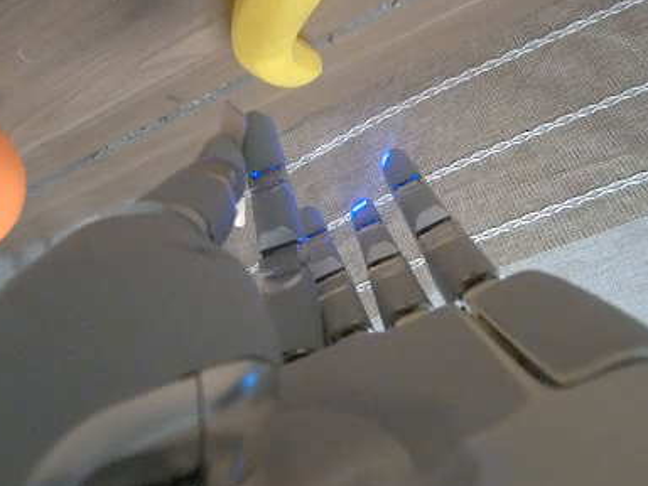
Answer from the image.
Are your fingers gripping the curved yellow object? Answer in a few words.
No, they aren't gripping it.
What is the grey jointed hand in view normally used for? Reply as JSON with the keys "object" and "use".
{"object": "robotic hand", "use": "grasping and handling objects"}
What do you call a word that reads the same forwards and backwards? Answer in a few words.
A palindrome
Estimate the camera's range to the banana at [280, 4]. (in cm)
roughly 18.9 centimeters
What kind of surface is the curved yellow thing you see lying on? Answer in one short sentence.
The curved yellow thing is on a wooden surface.
